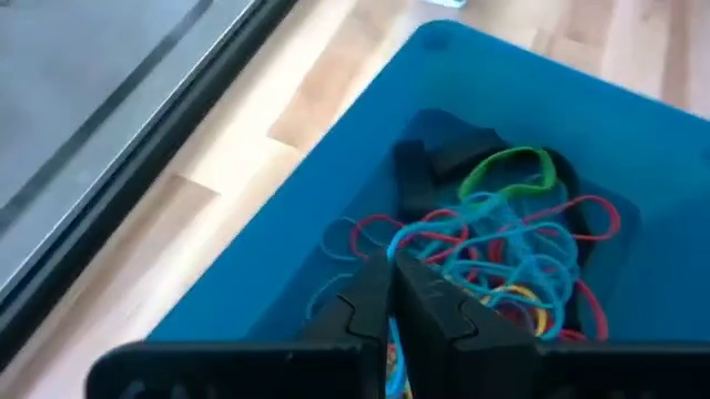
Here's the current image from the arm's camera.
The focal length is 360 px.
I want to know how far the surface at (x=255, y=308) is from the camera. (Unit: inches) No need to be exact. Roughly 8 in.
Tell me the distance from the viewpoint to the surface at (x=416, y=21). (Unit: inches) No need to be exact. The surface at (x=416, y=21) sits about 13 in away.
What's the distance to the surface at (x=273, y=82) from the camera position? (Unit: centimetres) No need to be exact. 29 cm from the camera.
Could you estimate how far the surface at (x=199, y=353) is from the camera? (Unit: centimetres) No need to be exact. The depth is 3 cm.
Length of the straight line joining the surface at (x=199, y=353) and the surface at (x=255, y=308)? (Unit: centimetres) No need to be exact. That's roughly 18 cm.
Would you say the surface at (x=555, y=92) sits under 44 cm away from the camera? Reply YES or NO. YES
